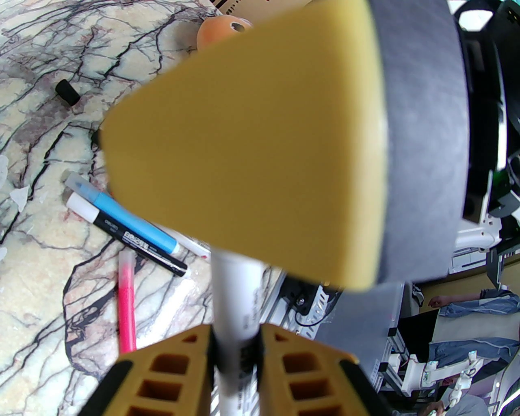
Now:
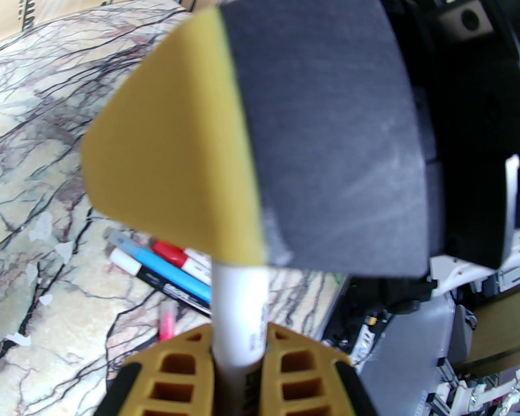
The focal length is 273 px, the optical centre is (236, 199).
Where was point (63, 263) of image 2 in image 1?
[18, 211]
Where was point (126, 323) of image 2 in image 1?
[83, 276]
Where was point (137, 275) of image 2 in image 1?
[94, 222]
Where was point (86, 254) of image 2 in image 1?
[42, 200]
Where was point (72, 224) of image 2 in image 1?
[28, 167]
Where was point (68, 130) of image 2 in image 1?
[32, 68]
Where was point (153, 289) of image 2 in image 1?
[111, 237]
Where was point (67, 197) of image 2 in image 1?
[25, 138]
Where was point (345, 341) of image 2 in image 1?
[302, 300]
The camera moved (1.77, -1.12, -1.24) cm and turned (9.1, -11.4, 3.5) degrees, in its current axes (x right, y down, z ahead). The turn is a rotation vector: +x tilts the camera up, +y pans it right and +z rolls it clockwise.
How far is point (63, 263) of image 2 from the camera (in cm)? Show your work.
Same point in image 1: (18, 211)
Lens distortion: too large to triangulate
Depth by eye: about 22.2 cm
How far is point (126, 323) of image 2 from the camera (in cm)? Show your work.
Same point in image 1: (83, 276)
Lens distortion: too large to triangulate
Depth by eye: about 23.0 cm
